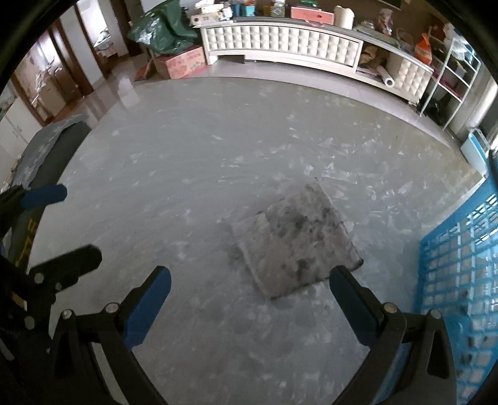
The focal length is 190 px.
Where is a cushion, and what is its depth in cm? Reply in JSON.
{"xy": [296, 240], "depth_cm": 14.3}
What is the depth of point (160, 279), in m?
0.089
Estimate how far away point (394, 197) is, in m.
0.161
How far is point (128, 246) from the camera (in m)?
0.157
